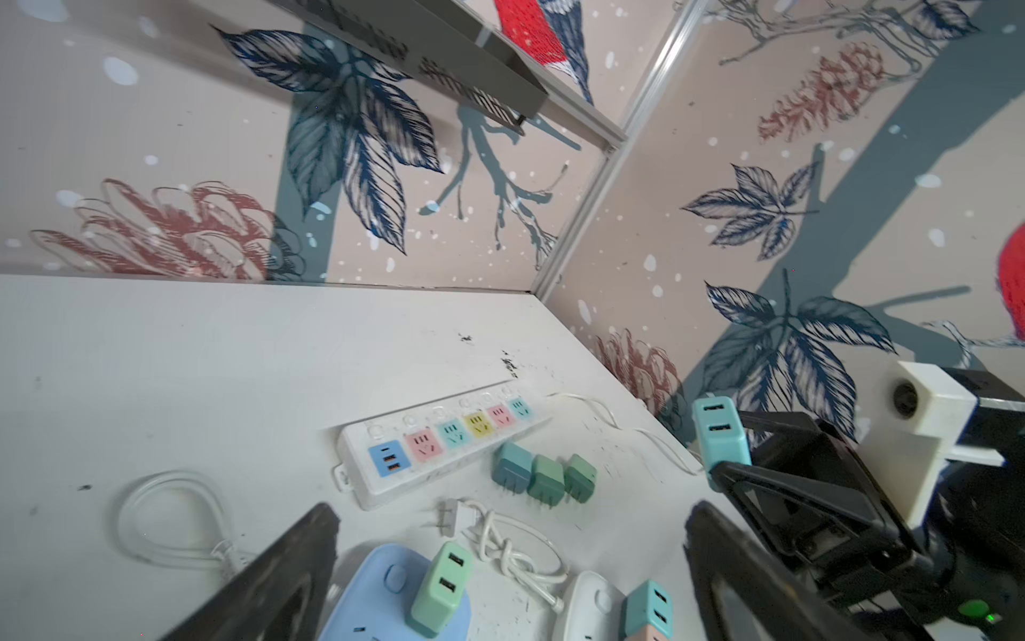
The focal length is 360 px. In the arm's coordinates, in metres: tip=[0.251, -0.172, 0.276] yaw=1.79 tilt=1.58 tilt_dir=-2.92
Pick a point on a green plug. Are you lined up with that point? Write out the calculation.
Green plug: pixel (439, 595)
Where the gripper would land if it went straight down: below the image
Offset right in the image ≈ 0.036 m
Offset up in the image ≈ 0.081 m
Image right, in the arm's axes = (cos(yaw), sin(yaw)) = (cos(1.79), sin(1.79)) = (-0.217, 0.976)
Image up, in the arm's axes = (-sin(yaw), cos(yaw)) = (-0.976, -0.217)
Move = offset right * image right + offset up * image up = 0.036 * (-0.217, 0.976) + 0.081 * (-0.976, -0.217) = (-0.087, 0.018) m
Goal = tip + move = (0.251, -0.172) + (-0.087, 0.018) = (0.164, -0.154) m
Distance to move = sqrt((-0.087)^2 + 0.018^2) = 0.089 m
Lined up (within 0.02 m)? 0.089 >= 0.02, so no
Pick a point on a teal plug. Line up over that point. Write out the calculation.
Teal plug: pixel (546, 488)
Where the gripper would land if it went straight down: below the image
Offset right in the image ≈ 0.165 m
Offset up in the image ≈ 0.244 m
Image right, in the arm's axes = (cos(yaw), sin(yaw)) = (cos(1.79), sin(1.79)) = (-0.217, 0.976)
Image up, in the arm's axes = (-sin(yaw), cos(yaw)) = (-0.976, -0.217)
Move = offset right * image right + offset up * image up = 0.165 * (-0.217, 0.976) + 0.244 * (-0.976, -0.217) = (-0.274, 0.108) m
Goal = tip + move = (0.251, -0.172) + (-0.274, 0.108) = (-0.023, -0.064) m
Distance to move = sqrt((-0.274)^2 + 0.108^2) = 0.295 m
Already lined up (within 0.02 m)? 0.295 >= 0.02, so no
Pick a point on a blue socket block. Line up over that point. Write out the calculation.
Blue socket block: pixel (514, 461)
Where the gripper would land if it went straight down: below the image
Offset right in the image ≈ 0.119 m
Offset up in the image ≈ 0.259 m
Image right, in the arm's axes = (cos(yaw), sin(yaw)) = (cos(1.79), sin(1.79)) = (-0.217, 0.976)
Image up, in the arm's axes = (-sin(yaw), cos(yaw)) = (-0.976, -0.217)
Move = offset right * image right + offset up * image up = 0.119 * (-0.217, 0.976) + 0.259 * (-0.976, -0.217) = (-0.279, 0.060) m
Goal = tip + move = (0.251, -0.172) + (-0.279, 0.060) = (-0.028, -0.112) m
Distance to move = sqrt((-0.279)^2 + 0.060^2) = 0.285 m
Already lined up (within 0.02 m)? 0.285 >= 0.02, so no
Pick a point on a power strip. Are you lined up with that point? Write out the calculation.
Power strip: pixel (414, 444)
Where the gripper would land if it went straight down: below the image
Offset right in the image ≈ -0.004 m
Offset up in the image ≈ 0.232 m
Image right, in the arm's axes = (cos(yaw), sin(yaw)) = (cos(1.79), sin(1.79)) = (-0.217, 0.976)
Image up, in the arm's axes = (-sin(yaw), cos(yaw)) = (-0.976, -0.217)
Move = offset right * image right + offset up * image up = -0.004 * (-0.217, 0.976) + 0.232 * (-0.976, -0.217) = (-0.226, -0.054) m
Goal = tip + move = (0.251, -0.172) + (-0.226, -0.054) = (0.025, -0.226) m
Distance to move = sqrt((-0.226)^2 + (-0.054)^2) = 0.232 m
Lined up (within 0.02 m)? 0.232 >= 0.02, so no
